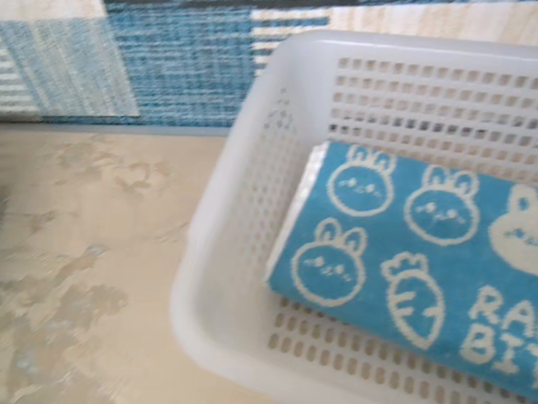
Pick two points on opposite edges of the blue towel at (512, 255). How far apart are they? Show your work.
Real span: about 13.7 cm
Edge pixels: (484, 378), (528, 186)
Span in pixels = sqrt((528 - 484)^2 + (378 - 186)^2) = 197 px
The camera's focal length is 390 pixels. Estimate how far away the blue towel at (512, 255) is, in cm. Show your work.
Distance = focal length * real span / span in pixels = 390 * 13.7 / 197 = 27.1 cm
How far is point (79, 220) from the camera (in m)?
0.379
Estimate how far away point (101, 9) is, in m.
0.371
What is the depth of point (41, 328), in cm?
32.4
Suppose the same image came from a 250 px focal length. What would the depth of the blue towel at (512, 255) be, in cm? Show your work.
Distance = focal length * real span / span in pixels = 250 * 13.7 / 197 = 17.4 cm
